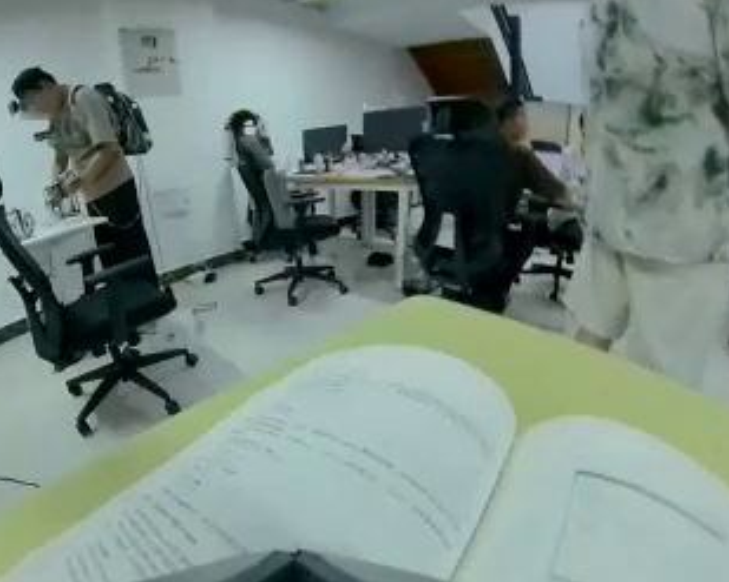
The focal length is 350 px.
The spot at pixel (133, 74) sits 2.43 m from the camera.
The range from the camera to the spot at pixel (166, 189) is 2.89 m.
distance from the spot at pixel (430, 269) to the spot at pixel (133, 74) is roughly 2.76 m
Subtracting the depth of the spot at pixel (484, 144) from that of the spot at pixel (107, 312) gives -0.35 m.
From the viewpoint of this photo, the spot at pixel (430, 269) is 1.81 m away.
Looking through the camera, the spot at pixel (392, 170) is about 2.82 m away.
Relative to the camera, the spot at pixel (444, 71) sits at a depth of 5.57 m.
